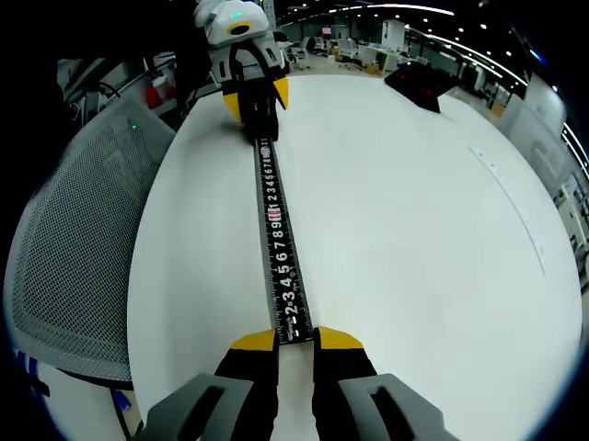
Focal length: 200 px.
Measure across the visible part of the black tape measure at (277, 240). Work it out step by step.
Physical span ≈ 2.5 cm
Opposite edges: (262, 243), (293, 237)
Apparent span = √((293 - 262)² + (243 - 237)²) = 32 px
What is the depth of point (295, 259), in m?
0.14
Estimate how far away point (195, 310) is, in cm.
13.1
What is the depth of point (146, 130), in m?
0.27
